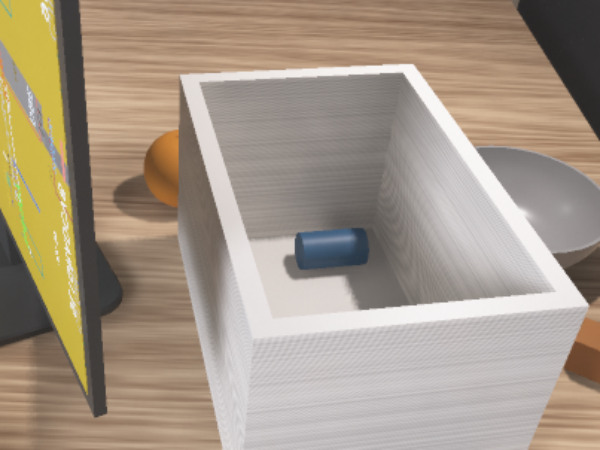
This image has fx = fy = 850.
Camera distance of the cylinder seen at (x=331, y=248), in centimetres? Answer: 75.1
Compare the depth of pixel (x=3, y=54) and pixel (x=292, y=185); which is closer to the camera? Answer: pixel (x=3, y=54)
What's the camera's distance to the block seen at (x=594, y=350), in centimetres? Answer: 68.4
